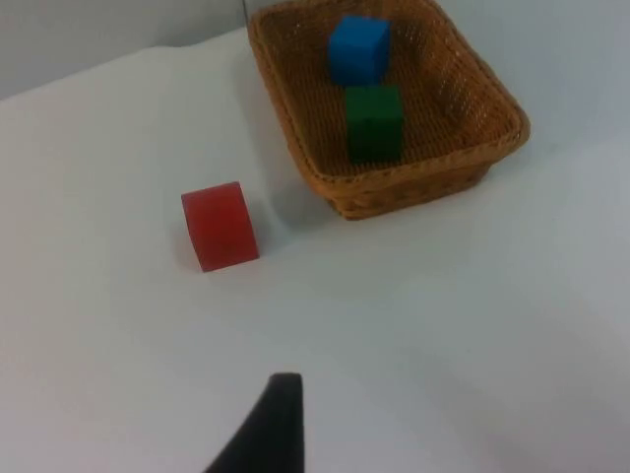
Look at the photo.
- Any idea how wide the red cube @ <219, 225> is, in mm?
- around 49 millimeters
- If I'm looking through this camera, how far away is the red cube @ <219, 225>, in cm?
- around 47.5 centimeters
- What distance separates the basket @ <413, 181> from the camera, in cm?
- around 48.3 centimeters
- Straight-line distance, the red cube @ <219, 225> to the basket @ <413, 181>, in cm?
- around 15.9 centimeters
